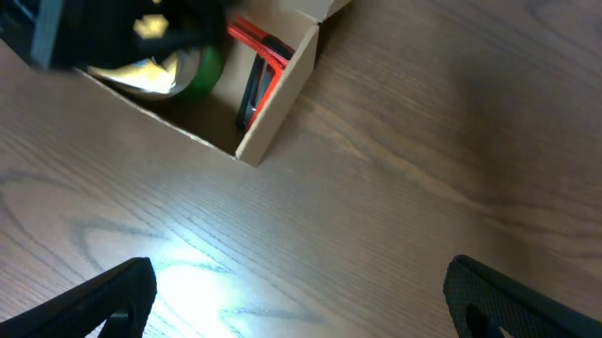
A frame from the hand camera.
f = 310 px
- What is the depth value of the spot at (457, 235)?
- 13.4 inches
- For this image, determine the depth of the spot at (538, 280).
- 13.1 inches
- What's the z-distance of the spot at (528, 195) from the camera?
- 13.5 inches
